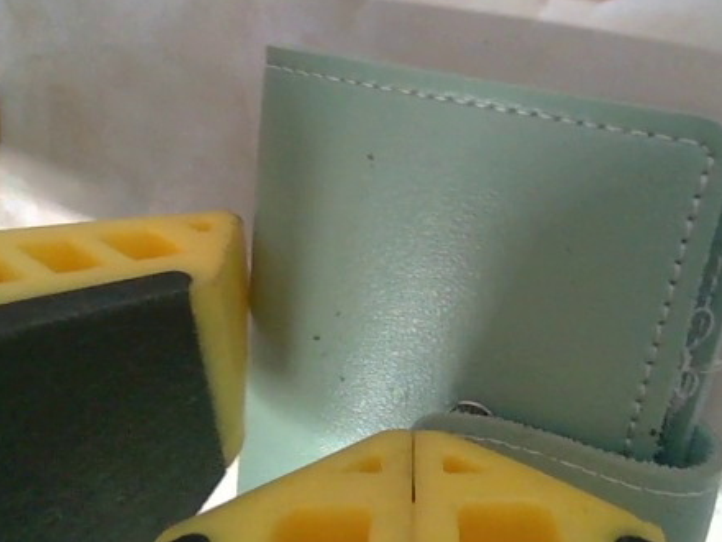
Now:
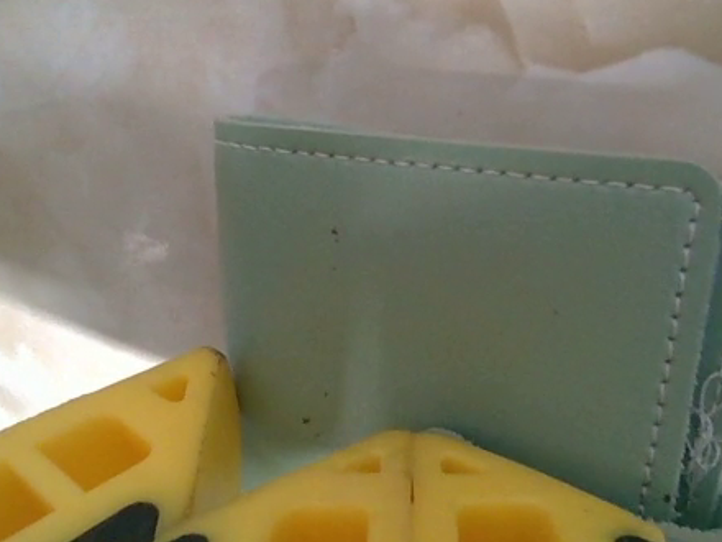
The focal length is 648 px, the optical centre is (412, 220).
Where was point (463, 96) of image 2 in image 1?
[489, 26]
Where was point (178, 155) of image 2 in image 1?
[225, 88]
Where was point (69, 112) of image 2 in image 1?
[129, 50]
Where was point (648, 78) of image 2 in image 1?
[660, 5]
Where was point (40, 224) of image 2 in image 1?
[93, 157]
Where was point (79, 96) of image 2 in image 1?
[139, 35]
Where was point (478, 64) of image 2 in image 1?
out of view
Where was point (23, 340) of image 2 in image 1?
hidden
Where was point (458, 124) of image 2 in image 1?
[484, 53]
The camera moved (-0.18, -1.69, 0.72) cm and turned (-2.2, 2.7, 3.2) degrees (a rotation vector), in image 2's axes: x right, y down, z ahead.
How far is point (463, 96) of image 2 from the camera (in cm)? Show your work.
In image 1: (489, 26)
Lens distortion: small
With the camera's turn undone = (489, 26) rotated by (2.2, -2.7, -3.2) degrees = (447, -4)
Parallax in y = -4 - 96 = -100 px
Pixels from centre = -4 - 220 = -224 px
Depth = (focal length * move down - pixels from centre * move ahead) / parallax = (648 * (-1.69) - (-224) * 0.72) / (-100) = (-1095.12 - (-161.28)) / (-100) = -933.84 / (-100) = 9.3 cm
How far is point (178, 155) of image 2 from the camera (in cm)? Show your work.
In image 1: (225, 88)
Lens distortion: small
With the camera's turn undone = (225, 88) rotated by (2.2, -2.7, -3.2) degrees = (182, 71)
Parallax in y = 71 - 155 = -84 px
Pixels from centre = 71 - 220 = -149 px
Depth = (focal length * move down - pixels from centre * move ahead) / parallax = (648 * (-1.69) - (-149) * 0.72) / (-84) = (-1095.12 - (-107.28)) / (-84) = -987.84 / (-84) = 11.8 cm
